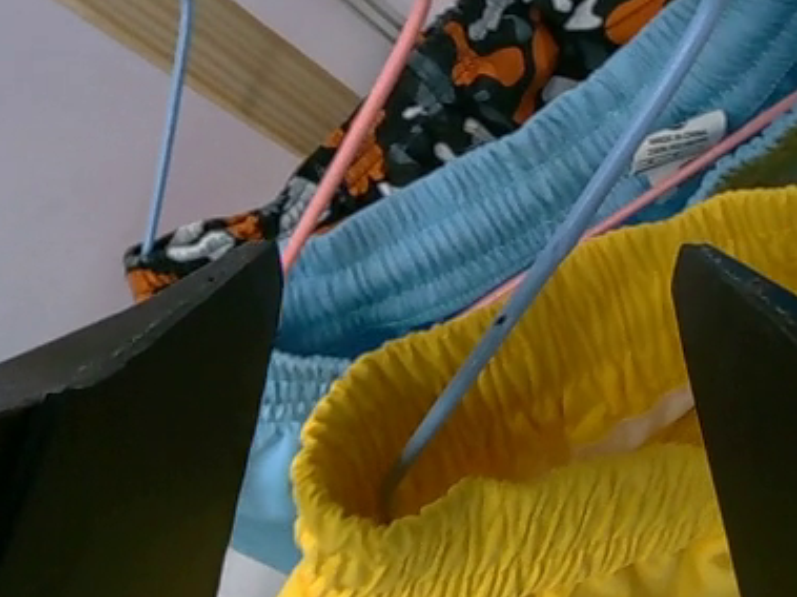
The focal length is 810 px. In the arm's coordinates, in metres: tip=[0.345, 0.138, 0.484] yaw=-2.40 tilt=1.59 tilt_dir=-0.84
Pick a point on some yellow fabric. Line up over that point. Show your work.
Yellow fabric: at (556, 534)
Spot straight below the gripper: (632, 393)
Offset right in the picture ~ -0.025 m
Offset up in the picture ~ -0.027 m
Picture right, in the arm's axes = (cos(yaw), sin(yaw)) = (cos(-2.40), sin(-2.40)) = (-0.737, -0.675)
Picture up, in the arm's axes = (-sin(yaw), cos(yaw)) = (0.675, -0.737)
Move = offset right * picture right + offset up * picture up = -0.025 * (-0.737, -0.675) + (-0.027) * (0.675, -0.737) = (0.000, 0.037) m
Target = tip + move = (0.345, 0.138) + (0.000, 0.037) = (0.345, 0.175) m
Length of the move = sqrt(0.000**2 + 0.037**2) = 0.037 m
Lined up before the move (within 0.02 m)? 0.037 >= 0.02, so no
